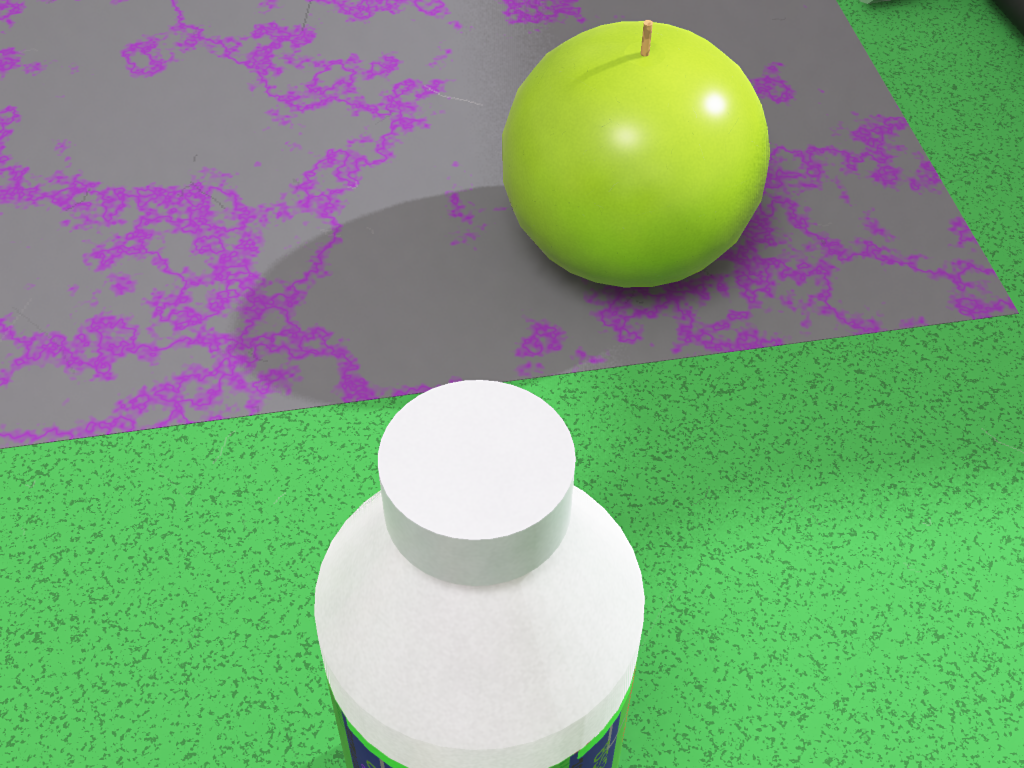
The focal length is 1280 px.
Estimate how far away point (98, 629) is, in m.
0.325
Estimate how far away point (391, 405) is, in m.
0.372
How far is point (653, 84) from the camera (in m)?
0.351
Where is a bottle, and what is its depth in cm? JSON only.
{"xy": [479, 596], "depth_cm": 19.9}
